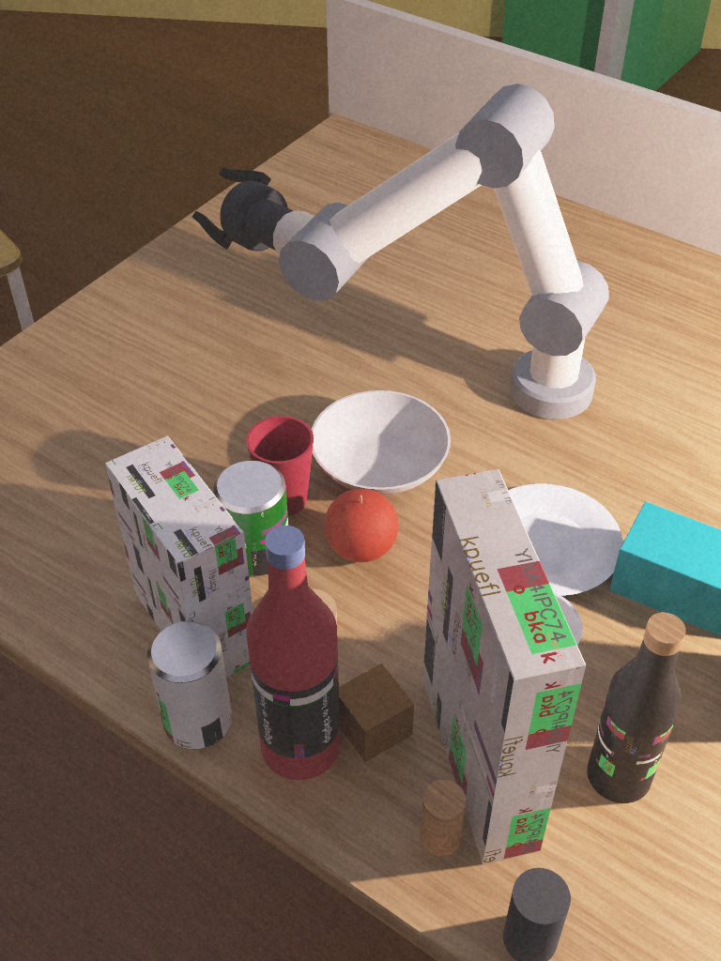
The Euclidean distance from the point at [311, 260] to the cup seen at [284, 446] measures 20.7 cm.
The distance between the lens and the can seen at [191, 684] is 101.3 cm.
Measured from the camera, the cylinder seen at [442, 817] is 97.1 cm away.
